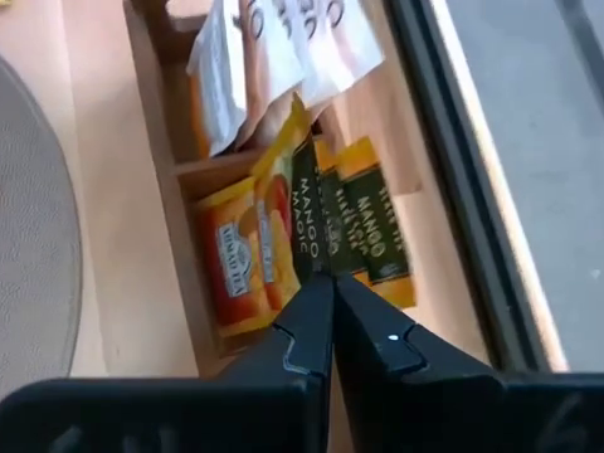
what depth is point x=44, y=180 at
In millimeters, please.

201 mm

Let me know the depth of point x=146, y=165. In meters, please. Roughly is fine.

0.21 m

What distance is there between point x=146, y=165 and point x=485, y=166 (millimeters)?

176 mm

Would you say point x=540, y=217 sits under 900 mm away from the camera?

no

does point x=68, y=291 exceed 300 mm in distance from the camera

no

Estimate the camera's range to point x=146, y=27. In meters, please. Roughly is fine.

0.18 m

